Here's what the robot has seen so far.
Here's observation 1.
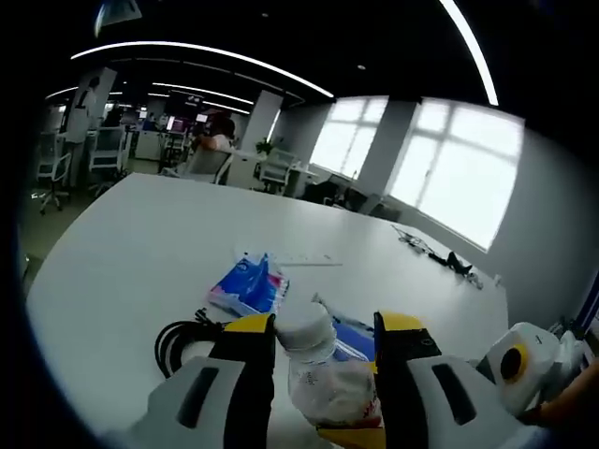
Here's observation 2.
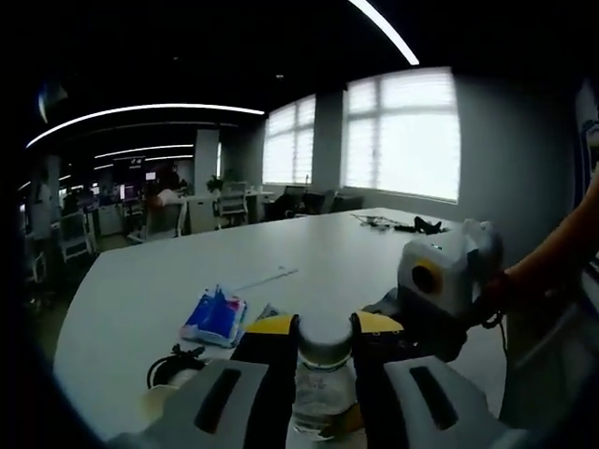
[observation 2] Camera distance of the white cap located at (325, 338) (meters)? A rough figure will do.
0.10

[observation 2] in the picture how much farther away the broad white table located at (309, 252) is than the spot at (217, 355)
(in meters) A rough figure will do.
0.46

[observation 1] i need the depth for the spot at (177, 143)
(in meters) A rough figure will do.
2.56

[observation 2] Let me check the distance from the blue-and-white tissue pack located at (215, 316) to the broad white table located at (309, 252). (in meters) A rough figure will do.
0.43

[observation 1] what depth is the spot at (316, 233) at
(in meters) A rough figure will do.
0.69

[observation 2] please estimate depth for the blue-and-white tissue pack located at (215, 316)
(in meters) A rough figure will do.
0.29

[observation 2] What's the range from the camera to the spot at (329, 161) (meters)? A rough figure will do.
3.01

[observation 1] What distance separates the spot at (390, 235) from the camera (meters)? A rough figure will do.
1.08

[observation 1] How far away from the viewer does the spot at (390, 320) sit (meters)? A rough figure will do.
0.09

